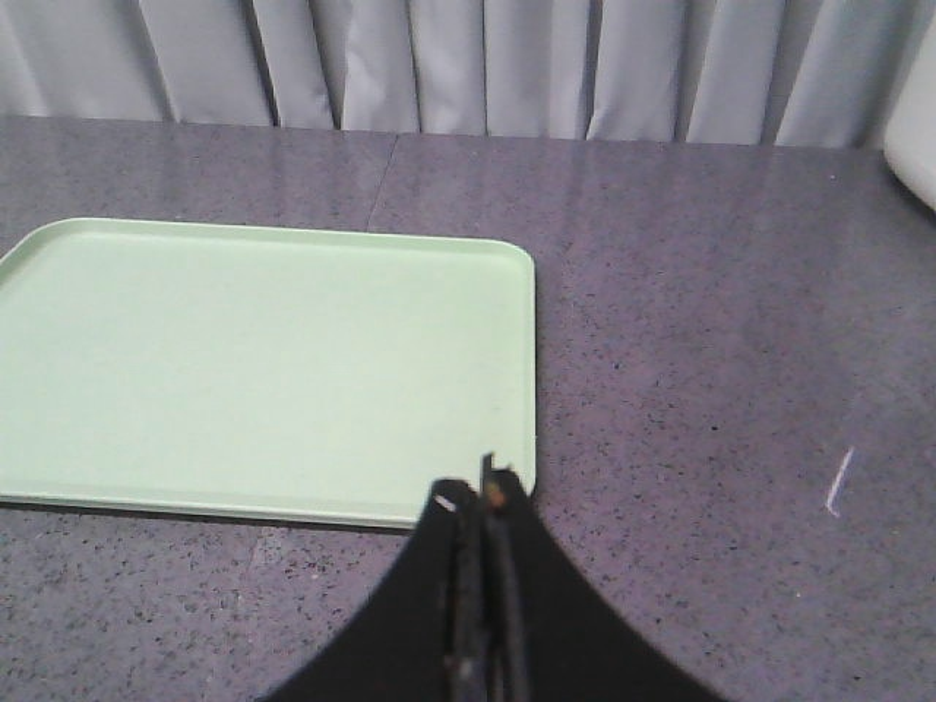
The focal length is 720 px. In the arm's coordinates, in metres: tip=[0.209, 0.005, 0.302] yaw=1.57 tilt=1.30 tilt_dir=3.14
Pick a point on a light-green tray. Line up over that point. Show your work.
Light-green tray: at (199, 369)
Where the gripper would land: below the image
Gap right in the image: about -0.166 m
Gap up in the image: about 0.264 m
Image right, in the arm's axes = (cos(yaw), sin(yaw)) = (cos(1.57), sin(1.57)) = (0.001, 1.000)
Image up, in the arm's axes = (-sin(yaw), cos(yaw)) = (-1.000, 0.001)
Move = gap right * image right + gap up * image up = -0.166 * (0.001, 1.000) + 0.264 * (-1.000, 0.001) = (-0.264, -0.166) m
Goal = tip + move = (0.209, 0.005) + (-0.264, -0.166) = (-0.055, -0.161) m
Length of the move = sqrt((-0.264)^2 + (-0.166)^2) = 0.312 m
Lined up to begin with (within 0.02 m)? 0.312 >= 0.02, so no
